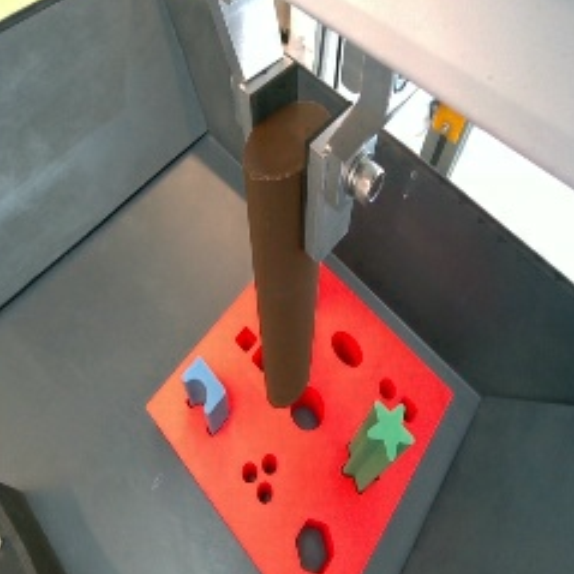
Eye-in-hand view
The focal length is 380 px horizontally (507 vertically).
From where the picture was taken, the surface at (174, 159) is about five hundred seventy-six millimetres away.
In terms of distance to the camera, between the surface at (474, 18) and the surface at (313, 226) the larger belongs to the surface at (313, 226).
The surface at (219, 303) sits four hundred eighty-five millimetres from the camera.
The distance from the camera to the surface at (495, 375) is four hundred thirty-eight millimetres.
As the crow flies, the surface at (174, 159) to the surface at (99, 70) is one hundred thirty-three millimetres.
